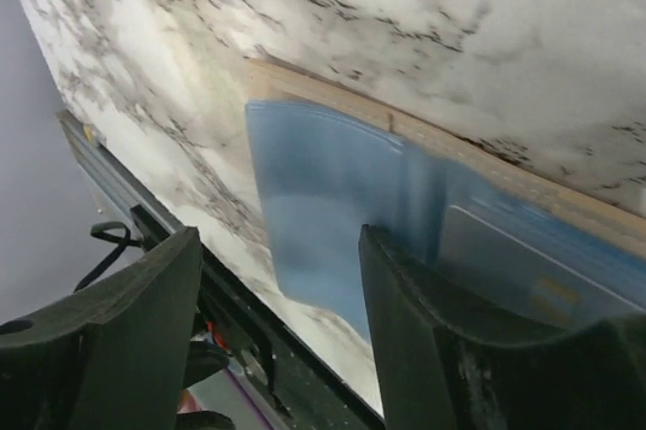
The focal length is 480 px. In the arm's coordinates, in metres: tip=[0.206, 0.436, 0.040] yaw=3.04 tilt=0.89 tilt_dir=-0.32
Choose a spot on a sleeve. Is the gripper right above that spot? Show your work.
Sleeve: pixel (514, 265)
Spot straight below the gripper: (318, 212)
Offset right in the image ≈ 0.062 m
Offset up in the image ≈ 0.030 m, after correcting for the viewing angle (in raw pixels, the point is below the landing spot)
Image right, in the arm's axes = (cos(yaw), sin(yaw)) = (cos(3.04), sin(3.04)) = (-0.995, 0.101)
Image up, in the arm's axes = (-sin(yaw), cos(yaw)) = (-0.101, -0.995)
Move = offset right * image right + offset up * image up = 0.062 * (-0.995, 0.101) + 0.030 * (-0.101, -0.995) = (-0.065, -0.024) m
New position = tip + move = (0.206, 0.436) + (-0.065, -0.024) = (0.141, 0.412) m
Length of the move = sqrt((-0.065)^2 + (-0.024)^2) = 0.069 m
Lined up (within 0.02 m)? 0.069 >= 0.02, so no
